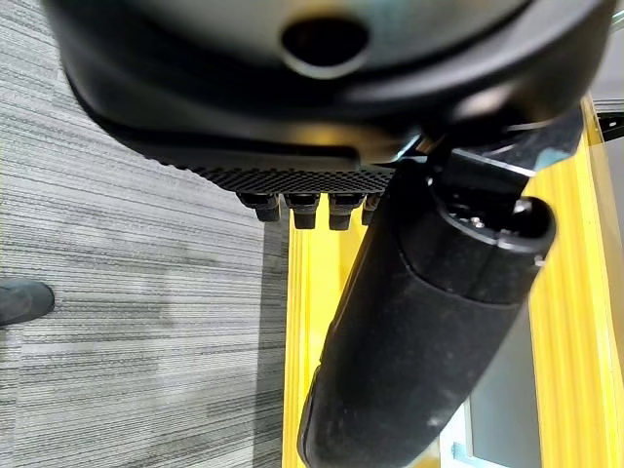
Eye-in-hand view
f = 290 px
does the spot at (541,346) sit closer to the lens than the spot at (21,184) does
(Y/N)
Y.

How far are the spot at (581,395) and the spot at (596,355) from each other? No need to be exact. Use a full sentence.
The segment joining the spot at (581,395) and the spot at (596,355) has a length of 36mm.

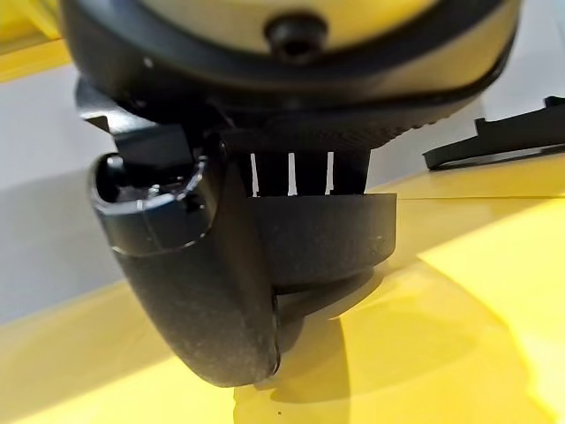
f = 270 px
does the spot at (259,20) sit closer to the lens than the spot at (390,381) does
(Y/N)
Y.

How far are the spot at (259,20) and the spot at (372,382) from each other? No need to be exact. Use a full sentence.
The segment joining the spot at (259,20) and the spot at (372,382) has a length of 84mm.

